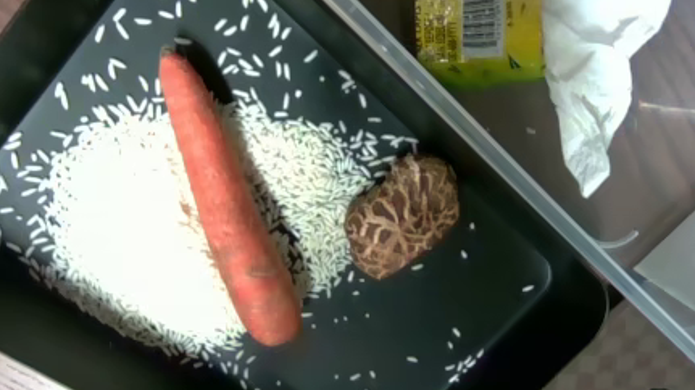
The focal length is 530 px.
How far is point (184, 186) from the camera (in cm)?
23.7
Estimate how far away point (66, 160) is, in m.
0.225
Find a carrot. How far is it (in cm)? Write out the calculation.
Position in the image: (257, 279)
Edges: (161, 58), (284, 342)
Size in pixels = √((284 - 161)² + (342 - 58)²) = 309 px
Physical size ≈ 13.2 cm
Depth = focal length · physical size / size in pixels = 530 · 13.2 / 309 = 22.6 cm
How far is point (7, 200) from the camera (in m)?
0.226
